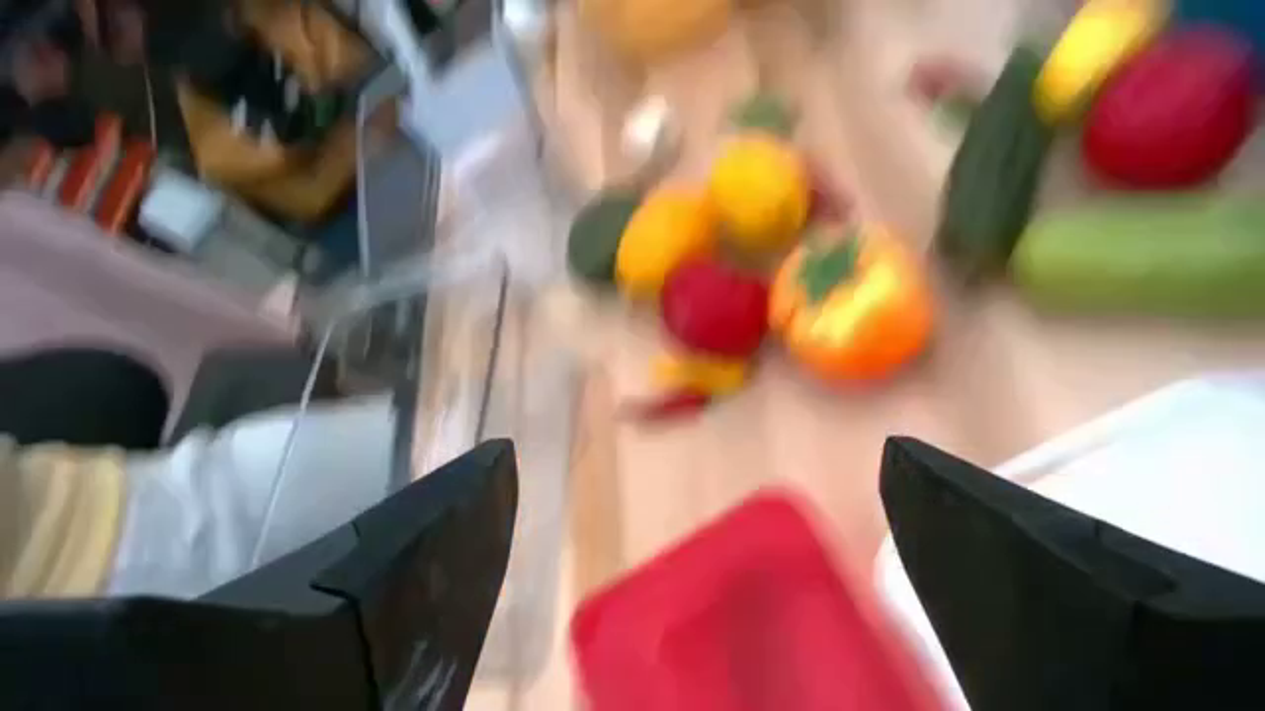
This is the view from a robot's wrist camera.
1. If this photo were rotated 180 degrees, which would then sit nearer the bottom edge, the yellow pepper at (1099, 52) or the red tomato-like fruit at (714, 299)?
The yellow pepper
2. Moving the yellow pepper at (1099, 52) the greatest distance sideways to touch a side border, which border, left or right, would it touch?
Left
3. Which direction, left or right, would you tug the yellow pepper at (1099, 52) to get it nearer the middle of the image?
Left
